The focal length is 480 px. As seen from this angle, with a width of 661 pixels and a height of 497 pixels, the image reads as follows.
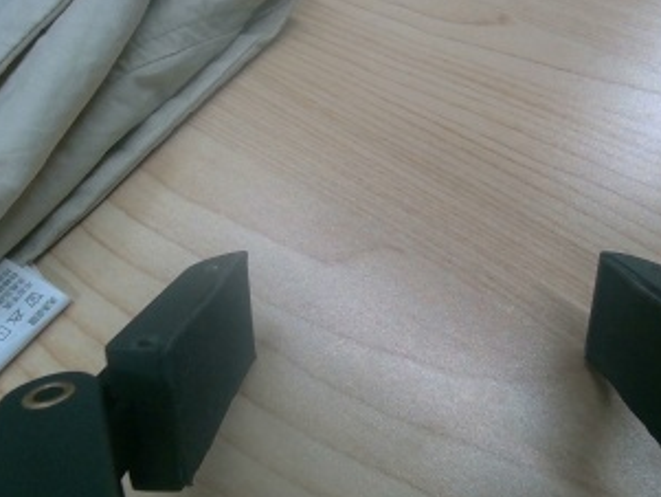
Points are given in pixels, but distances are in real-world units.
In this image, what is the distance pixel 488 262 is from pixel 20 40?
0.121 meters

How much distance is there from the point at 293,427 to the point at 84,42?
0.335ft

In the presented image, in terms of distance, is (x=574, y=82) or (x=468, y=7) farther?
(x=468, y=7)

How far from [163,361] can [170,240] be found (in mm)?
64

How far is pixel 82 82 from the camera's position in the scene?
11.8 cm

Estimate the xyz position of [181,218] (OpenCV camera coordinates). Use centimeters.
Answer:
(-3.7, -0.7, 12.5)

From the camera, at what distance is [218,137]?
5.45 inches

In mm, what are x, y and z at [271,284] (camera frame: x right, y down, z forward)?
(-13, 9, 113)

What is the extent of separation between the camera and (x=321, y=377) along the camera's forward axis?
10.1 centimetres

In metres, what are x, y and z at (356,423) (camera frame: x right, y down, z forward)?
(0.005, 0.035, 0.096)

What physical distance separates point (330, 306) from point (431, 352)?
25 millimetres

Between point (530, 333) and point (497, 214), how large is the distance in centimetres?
3.2

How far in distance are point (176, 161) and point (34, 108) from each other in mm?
34

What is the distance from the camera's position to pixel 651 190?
0.383 ft

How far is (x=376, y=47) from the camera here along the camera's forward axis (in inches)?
6.02

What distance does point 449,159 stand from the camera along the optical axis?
0.418 feet

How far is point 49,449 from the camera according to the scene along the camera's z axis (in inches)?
2.14

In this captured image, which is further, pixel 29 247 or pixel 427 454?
pixel 29 247

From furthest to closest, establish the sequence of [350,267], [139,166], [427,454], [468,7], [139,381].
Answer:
[468,7], [139,166], [350,267], [427,454], [139,381]

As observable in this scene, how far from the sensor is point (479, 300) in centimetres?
10.6

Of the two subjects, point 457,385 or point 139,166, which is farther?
point 139,166

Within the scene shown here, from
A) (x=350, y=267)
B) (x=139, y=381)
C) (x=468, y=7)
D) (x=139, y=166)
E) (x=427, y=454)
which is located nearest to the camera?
(x=139, y=381)

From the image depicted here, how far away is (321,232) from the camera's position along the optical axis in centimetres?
12.0
